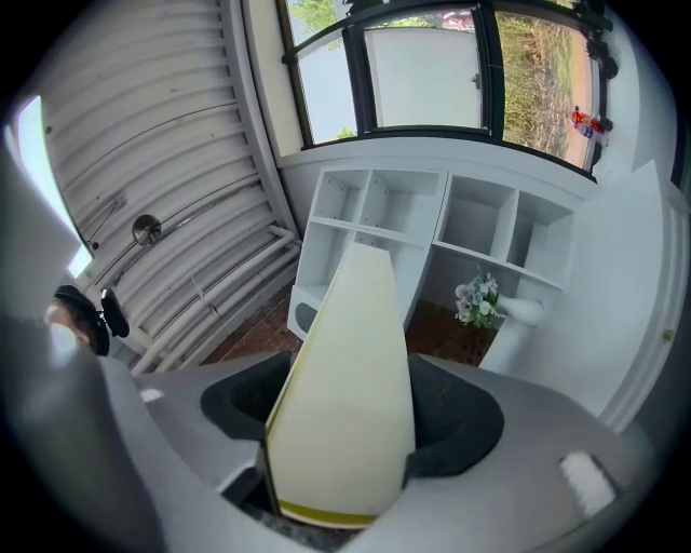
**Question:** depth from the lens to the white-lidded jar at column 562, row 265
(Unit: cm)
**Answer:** I can't tell, because I don't see any white-lidded jar.

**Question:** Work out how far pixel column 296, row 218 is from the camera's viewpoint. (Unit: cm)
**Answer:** About 160.1 centimetres.

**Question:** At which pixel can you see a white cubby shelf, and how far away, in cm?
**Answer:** column 432, row 228, 51.0 centimetres

